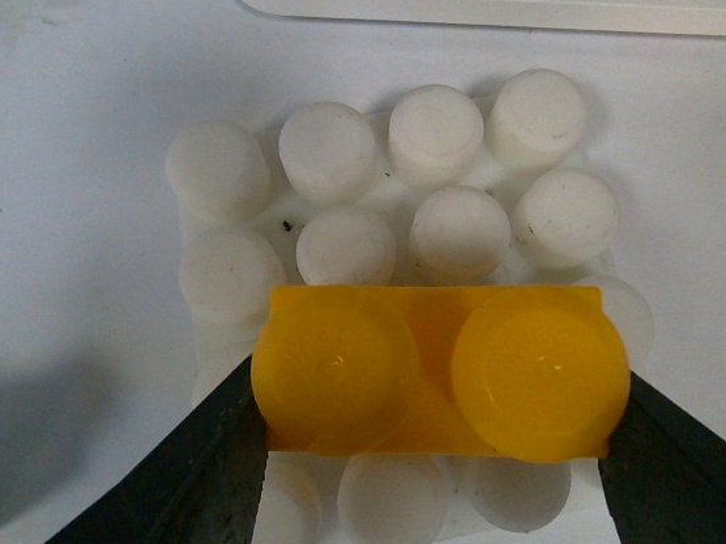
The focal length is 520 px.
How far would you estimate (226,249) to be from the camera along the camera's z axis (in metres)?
0.142

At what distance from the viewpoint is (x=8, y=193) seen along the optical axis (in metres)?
0.169

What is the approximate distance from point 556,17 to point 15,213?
0.630 ft

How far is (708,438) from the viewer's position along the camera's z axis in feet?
0.246

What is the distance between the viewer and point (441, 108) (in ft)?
0.501

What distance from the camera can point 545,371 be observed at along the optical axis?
0.077 metres

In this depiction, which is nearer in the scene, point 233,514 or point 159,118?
point 233,514

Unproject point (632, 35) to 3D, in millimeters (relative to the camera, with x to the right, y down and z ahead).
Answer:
(101, -88, 191)

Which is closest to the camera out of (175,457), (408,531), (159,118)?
(175,457)

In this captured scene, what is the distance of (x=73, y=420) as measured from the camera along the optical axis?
5.97 inches

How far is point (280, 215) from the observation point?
160 mm

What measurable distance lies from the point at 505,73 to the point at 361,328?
143 mm

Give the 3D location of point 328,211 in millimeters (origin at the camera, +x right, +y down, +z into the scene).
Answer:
(-10, -17, 146)

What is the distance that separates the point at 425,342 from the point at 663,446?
40mm

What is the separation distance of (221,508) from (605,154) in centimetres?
16.6

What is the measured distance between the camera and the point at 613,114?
0.183 meters

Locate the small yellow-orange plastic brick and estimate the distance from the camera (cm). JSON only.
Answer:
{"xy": [438, 372], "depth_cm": 9.2}

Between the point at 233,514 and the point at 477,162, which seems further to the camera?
the point at 477,162
